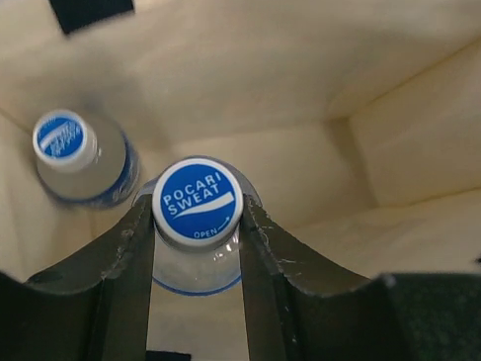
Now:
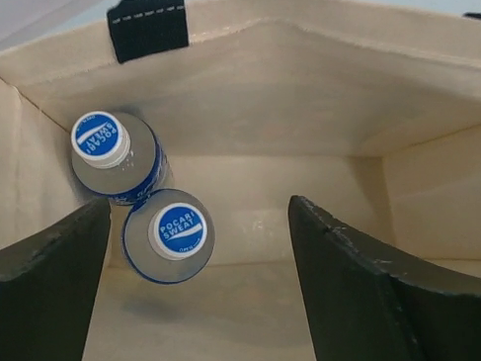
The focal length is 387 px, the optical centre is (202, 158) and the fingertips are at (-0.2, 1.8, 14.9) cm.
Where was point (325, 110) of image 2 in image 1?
[288, 74]
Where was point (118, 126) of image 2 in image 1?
[81, 124]
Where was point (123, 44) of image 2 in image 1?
[68, 19]
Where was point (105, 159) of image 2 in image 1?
[71, 164]
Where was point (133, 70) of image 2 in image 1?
[83, 47]
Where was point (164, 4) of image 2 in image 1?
out of view
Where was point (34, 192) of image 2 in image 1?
out of view
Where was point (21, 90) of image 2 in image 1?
out of view
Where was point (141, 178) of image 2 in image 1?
[113, 178]
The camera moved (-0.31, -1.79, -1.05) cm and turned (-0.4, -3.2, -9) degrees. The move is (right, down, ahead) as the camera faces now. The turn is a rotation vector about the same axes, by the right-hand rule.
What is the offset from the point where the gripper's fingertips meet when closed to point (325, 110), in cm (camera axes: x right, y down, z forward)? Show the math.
Same point in image 1: (288, 74)
Lens distortion: small
With the camera's turn undone = (288, 74) rotated by (0.4, 3.2, 9) degrees = (324, 86)
Disparity in y = 86 - 110 = -24 px
Pixels from centre = 86 - 158 = -72 px
Depth = (focal length * move down - pixels from centre * move ahead) / disparity = (387 * (-1.79) - (-72) * (-1.05)) / (-24) = (-692.73 - 75.6) / (-24) = -768.33 / (-24) = 32.0 cm
Right of the camera = (x - centre x) * depth / focal length = (325 - 202) * 32.0 / 387 = 10.2 cm
Down from the camera = (y - centre y) * depth / focal length = (110 - 158) * 32.0 / 387 = -4.0 cm
Offset = (right, down, depth) - fingertips = (10.2, -4.0, 32.0) - (-0.2, 1.8, 14.9) = (10.4, -5.8, 17.1) cm
Between the fingers? no
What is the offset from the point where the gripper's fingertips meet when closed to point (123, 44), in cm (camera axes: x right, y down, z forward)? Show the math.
Same point in image 1: (68, 19)
Lens distortion: small
With the camera's turn undone = (68, 19) rotated by (0.4, 3.2, 9) degrees = (114, 1)
Disparity in y = 1 - 44 = -43 px
Pixels from centre = 1 - 158 = -157 px
Depth = (focal length * move down - pixels from centre * move ahead) / disparity = (387 * (-1.79) - (-157) * (-1.05)) / (-43) = (-692.73 - 164.85) / (-43) = -857.58 / (-43) = 19.9 cm
Right of the camera = (x - centre x) * depth / focal length = (123 - 202) * 19.9 / 387 = -4.1 cm
Down from the camera = (y - centre y) * depth / focal length = (44 - 158) * 19.9 / 387 = -5.9 cm
Offset = (right, down, depth) - fingertips = (-4.1, -5.9, 19.9) - (-0.2, 1.8, 14.9) = (-3.9, -7.7, 5.0) cm
Between the fingers? no
